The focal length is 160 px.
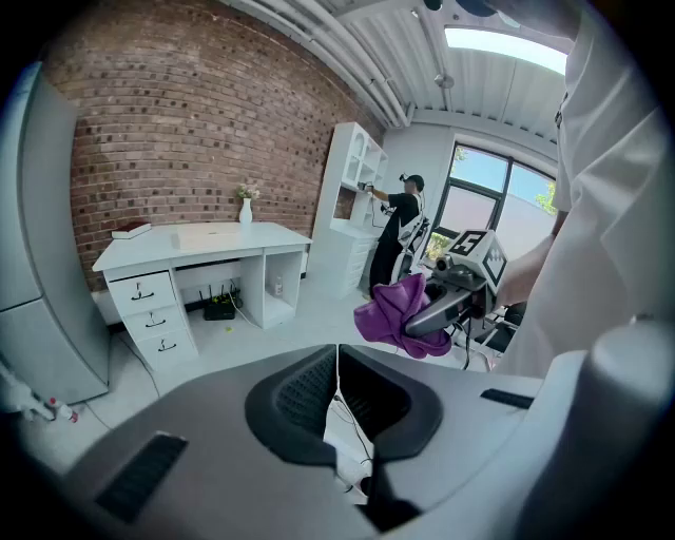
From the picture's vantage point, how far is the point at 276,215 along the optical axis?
1.53m

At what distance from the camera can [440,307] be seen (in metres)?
0.18

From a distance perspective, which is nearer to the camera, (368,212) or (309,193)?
(309,193)

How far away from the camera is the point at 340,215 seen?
2174 mm

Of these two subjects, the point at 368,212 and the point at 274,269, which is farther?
the point at 368,212

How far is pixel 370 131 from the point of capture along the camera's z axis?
203.1 centimetres

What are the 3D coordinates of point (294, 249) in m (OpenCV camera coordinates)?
(-0.311, -0.132, 1.098)

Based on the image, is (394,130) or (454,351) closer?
(454,351)

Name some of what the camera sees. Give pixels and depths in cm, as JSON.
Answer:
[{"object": "cloth", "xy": [393, 311], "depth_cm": 19.9}]

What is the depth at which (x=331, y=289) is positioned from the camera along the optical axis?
194.1 centimetres

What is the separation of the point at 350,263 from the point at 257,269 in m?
1.02

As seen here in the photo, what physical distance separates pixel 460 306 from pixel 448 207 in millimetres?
3033

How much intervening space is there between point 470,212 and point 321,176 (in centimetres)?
252.5

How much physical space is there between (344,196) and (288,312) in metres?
1.63

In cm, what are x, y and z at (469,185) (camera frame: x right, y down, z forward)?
(224.1, -142.6, 211.0)

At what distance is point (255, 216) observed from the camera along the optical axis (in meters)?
1.35

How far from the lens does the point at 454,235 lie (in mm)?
2407

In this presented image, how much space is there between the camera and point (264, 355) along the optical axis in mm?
1025
